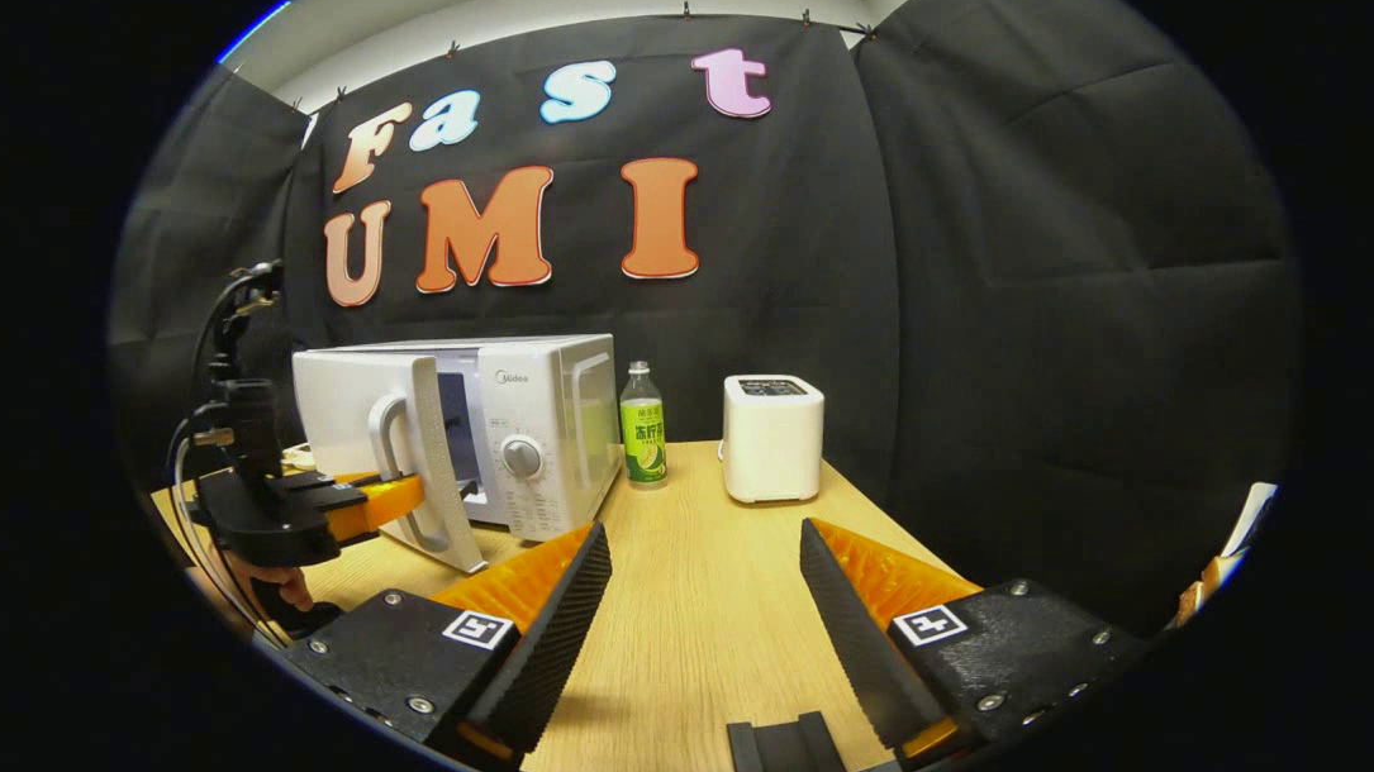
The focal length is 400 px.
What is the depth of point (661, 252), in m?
0.812
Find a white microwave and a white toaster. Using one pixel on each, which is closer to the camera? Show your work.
White microwave: at (503, 430), depth ≈ 35.9 cm
White toaster: at (774, 403), depth ≈ 48.1 cm
Depths: 35.9 < 48.1
Answer: white microwave
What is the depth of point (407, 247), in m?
0.766
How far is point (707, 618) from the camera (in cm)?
27.7
